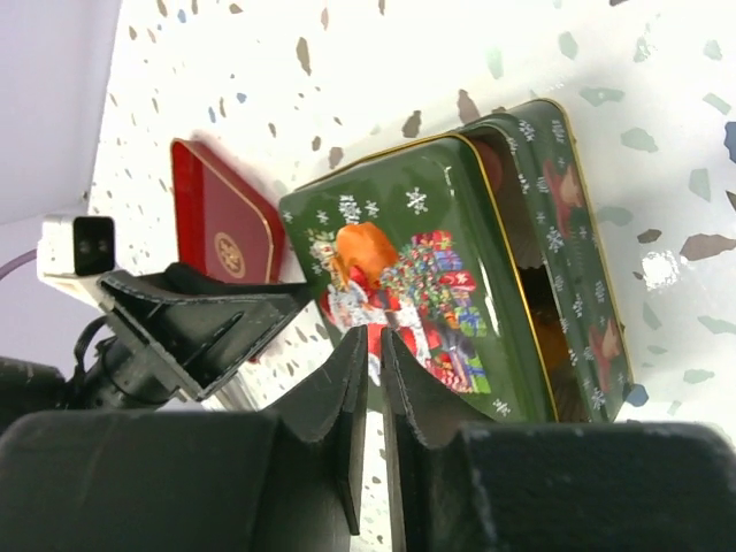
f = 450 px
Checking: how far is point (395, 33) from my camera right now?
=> Point (395, 33) sits about 10.0 inches away.
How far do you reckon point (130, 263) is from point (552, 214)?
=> 30.9 inches or so.
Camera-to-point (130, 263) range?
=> The depth is 31.1 inches.
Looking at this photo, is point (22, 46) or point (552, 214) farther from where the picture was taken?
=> It would be point (22, 46).
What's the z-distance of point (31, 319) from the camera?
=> It's about 31.4 inches away.
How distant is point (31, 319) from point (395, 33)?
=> It's about 33.6 inches.
